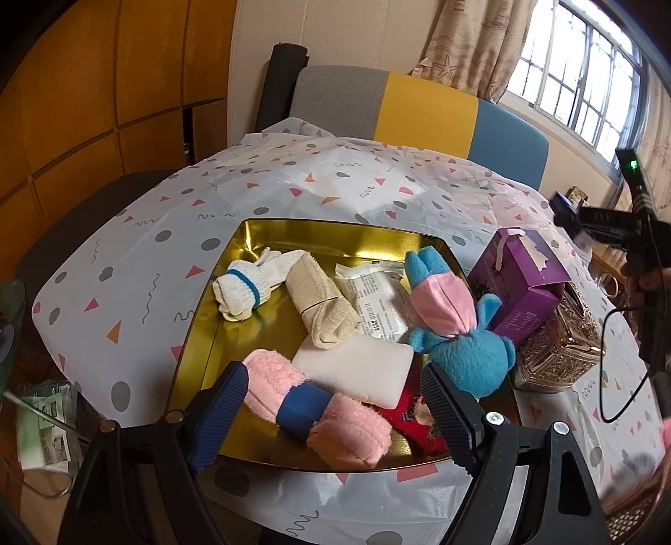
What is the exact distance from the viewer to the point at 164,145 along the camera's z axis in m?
0.805

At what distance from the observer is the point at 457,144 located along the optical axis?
2.619 feet

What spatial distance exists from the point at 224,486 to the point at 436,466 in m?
0.179

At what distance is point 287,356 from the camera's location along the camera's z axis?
23.9 centimetres

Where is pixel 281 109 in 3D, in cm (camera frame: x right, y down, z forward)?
(-23.2, -82.0, 92.3)

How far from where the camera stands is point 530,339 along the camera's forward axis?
227mm

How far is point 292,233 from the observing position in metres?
0.337

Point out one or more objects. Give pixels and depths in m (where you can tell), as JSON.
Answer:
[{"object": "ornate gold box", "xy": [554, 348]}, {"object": "purple carton", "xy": [524, 285], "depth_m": 0.189}, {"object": "cream bandage roll", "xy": [321, 302], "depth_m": 0.229}, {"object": "blue band", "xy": [310, 409]}, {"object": "barred window", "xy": [587, 71]}, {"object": "pink belly", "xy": [455, 331], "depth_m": 0.202}]

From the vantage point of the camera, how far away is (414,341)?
0.224 meters

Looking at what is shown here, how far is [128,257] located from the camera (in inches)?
12.29

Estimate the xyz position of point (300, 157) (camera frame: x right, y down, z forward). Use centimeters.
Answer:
(-8.3, -34.0, 57.7)

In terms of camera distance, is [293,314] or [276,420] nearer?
[276,420]

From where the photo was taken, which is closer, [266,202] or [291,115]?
[266,202]

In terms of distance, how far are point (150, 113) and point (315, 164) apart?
0.817m

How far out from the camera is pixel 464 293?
0.220 m

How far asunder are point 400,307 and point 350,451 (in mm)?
147

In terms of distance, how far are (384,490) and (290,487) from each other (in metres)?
0.075

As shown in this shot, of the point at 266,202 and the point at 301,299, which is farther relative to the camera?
the point at 266,202
